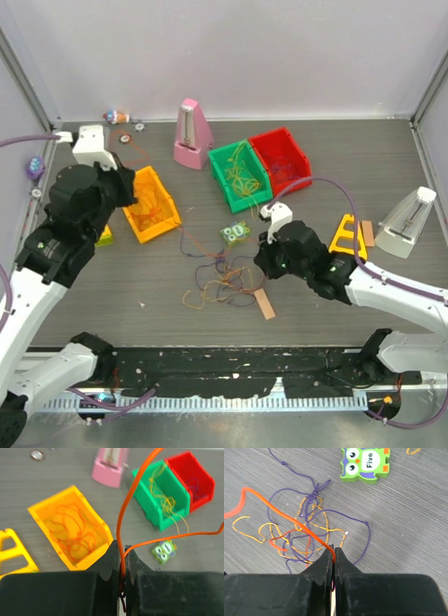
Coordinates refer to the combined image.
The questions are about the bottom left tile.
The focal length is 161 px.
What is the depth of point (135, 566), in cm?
8.7
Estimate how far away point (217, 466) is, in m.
0.655
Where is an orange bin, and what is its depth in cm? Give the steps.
Pixel: (95, 514)
Edges: (51, 542), (95, 512)
Apparent span = √((95 - 51)² + (542 - 512)²) = 53 px
Actual span ≈ 11.7 cm
Depth = focal length × actual span / apparent span = 161 × 11.7 / 53 = 35.5 cm
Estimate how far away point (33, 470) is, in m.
0.467
